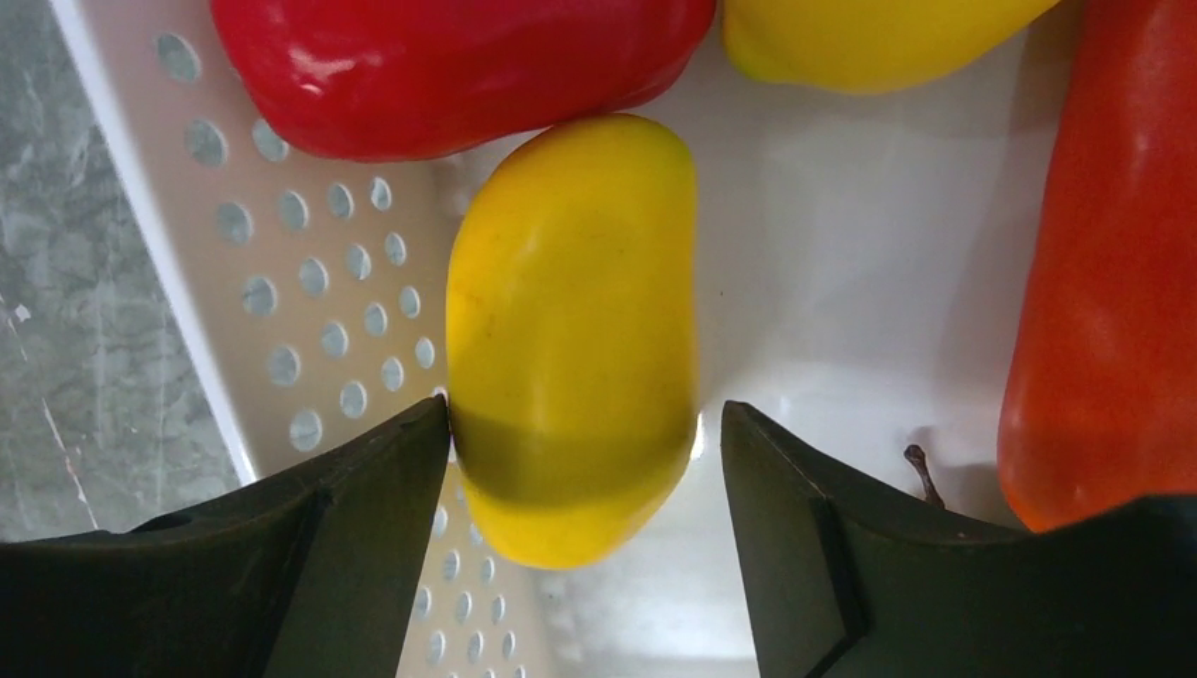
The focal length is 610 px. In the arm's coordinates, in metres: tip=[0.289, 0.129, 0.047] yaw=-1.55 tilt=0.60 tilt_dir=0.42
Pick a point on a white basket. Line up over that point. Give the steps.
White basket: at (870, 211)
Spot straight below the gripper: (585, 413)
Error right in the picture ≈ 0.063 m
Error up in the picture ≈ 0.047 m
Picture right, in the arm's axes = (cos(yaw), sin(yaw)) = (cos(-1.55), sin(-1.55)) = (0.021, -1.000)
Picture up, in the arm's axes = (-sin(yaw), cos(yaw)) = (1.000, 0.021)
Move = error right * picture right + error up * picture up = 0.063 * (0.021, -1.000) + 0.047 * (1.000, 0.021) = (0.048, -0.062) m
New position = tip + move = (0.289, 0.129) + (0.048, -0.062) = (0.337, 0.067) m
Length of the move = sqrt(0.048^2 + (-0.062)^2) = 0.078 m
Lined up already (within 0.02 m)? 0.078 >= 0.02, so no
